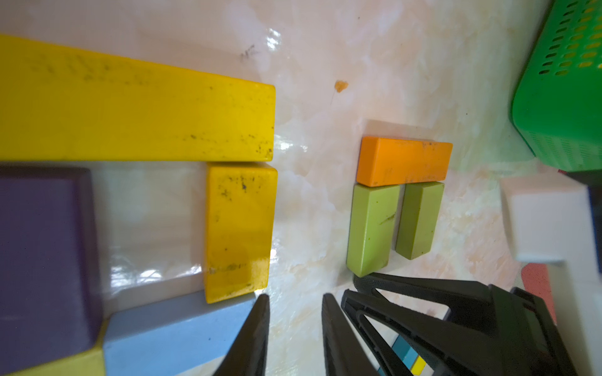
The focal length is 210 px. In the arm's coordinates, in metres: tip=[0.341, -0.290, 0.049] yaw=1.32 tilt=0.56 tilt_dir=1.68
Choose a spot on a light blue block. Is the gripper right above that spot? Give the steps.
Light blue block: at (169, 335)
Spot straight below the gripper: (269, 261)
Error right in the picture ~ -0.052 m
Error up in the picture ~ -0.007 m
Picture right, in the arm's axes = (cos(yaw), sin(yaw)) = (cos(1.32), sin(1.32)) = (0.248, 0.969)
Picture up, in the arm's axes = (-sin(yaw), cos(yaw)) = (-0.969, 0.248)
Move = error right * picture right + error up * picture up = -0.052 * (0.248, 0.969) + (-0.007) * (-0.969, 0.248) = (-0.006, -0.052) m
Goal = tip + move = (0.341, -0.290) + (-0.006, -0.052) = (0.335, -0.342) m
Length of the move = sqrt((-0.006)**2 + (-0.052)**2) = 0.052 m
Lined up (within 0.02 m)? 0.052 >= 0.02, so no
